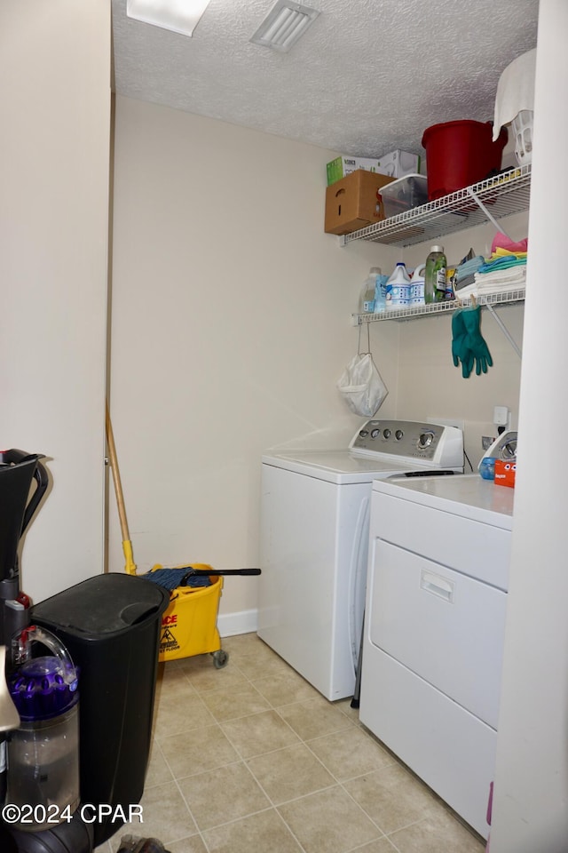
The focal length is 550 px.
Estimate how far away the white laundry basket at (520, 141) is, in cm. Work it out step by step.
Edges: (522, 110), (522, 166)
Real size ≈ 18.4 cm
Size in pixels = 166 - 110 = 56 px
Depth = focal length × real size / size in pixels = 550 × 18.4 / 56 = 180.7 cm
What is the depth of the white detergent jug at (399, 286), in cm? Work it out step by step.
Edges: (398, 262), (397, 309)
Real size ≈ 21.8 cm
Size in pixels = √((398 - 397)² + (309 - 262)²) = 47 px
Depth = focal length × real size / size in pixels = 550 × 21.8 / 47 = 255.1 cm
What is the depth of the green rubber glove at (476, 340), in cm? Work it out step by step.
Edges: (469, 308), (484, 374)
Real size ≈ 27.3 cm
Size in pixels = √((484 - 469)² + (374 - 308)²) = 68 px
Depth = focal length × real size / size in pixels = 550 × 27.3 / 68 = 220.8 cm
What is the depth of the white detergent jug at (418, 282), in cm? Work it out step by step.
Edges: (418, 266), (417, 304)
Real size ≈ 17.7 cm
Size in pixels = √((418 - 417)² + (304 - 266)²) = 38 px
Depth = focal length × real size / size in pixels = 550 × 17.7 / 38 = 256.2 cm
